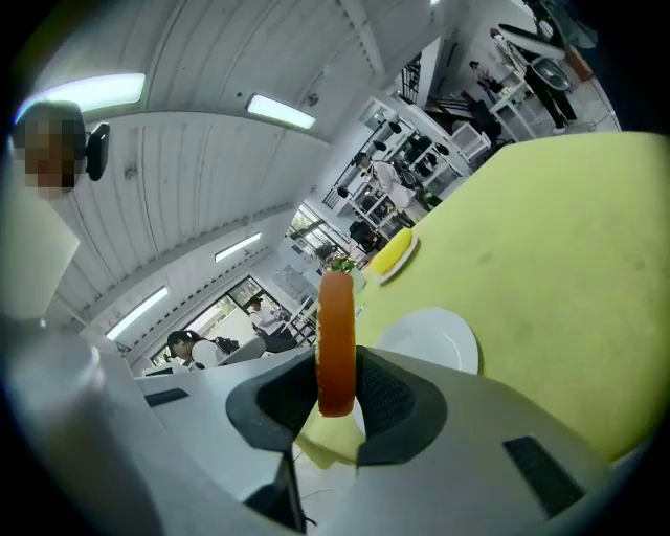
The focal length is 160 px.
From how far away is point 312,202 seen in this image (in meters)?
5.782

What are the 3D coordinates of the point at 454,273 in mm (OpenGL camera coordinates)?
(166, -7, -192)

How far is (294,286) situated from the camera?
185.37 inches

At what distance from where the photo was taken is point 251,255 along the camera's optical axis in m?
4.596

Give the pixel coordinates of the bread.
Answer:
(335, 339)

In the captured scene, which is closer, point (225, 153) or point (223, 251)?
point (225, 153)

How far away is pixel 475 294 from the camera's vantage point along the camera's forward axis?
0.455 feet

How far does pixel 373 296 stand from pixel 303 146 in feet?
11.464

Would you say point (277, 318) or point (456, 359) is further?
point (277, 318)

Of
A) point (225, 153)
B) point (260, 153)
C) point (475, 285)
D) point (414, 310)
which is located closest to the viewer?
point (475, 285)

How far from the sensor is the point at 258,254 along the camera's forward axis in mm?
4748

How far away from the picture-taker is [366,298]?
1.357 ft

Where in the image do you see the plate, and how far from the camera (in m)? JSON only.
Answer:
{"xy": [432, 341], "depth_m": 0.142}

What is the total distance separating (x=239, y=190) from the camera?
90.07 inches

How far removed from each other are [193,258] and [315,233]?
3.564m

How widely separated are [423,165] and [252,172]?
2.981m

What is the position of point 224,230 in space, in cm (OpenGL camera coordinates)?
(-212.2, 72.1, -255.6)

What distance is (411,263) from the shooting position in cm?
33.5

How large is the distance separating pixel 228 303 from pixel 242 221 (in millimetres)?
2440
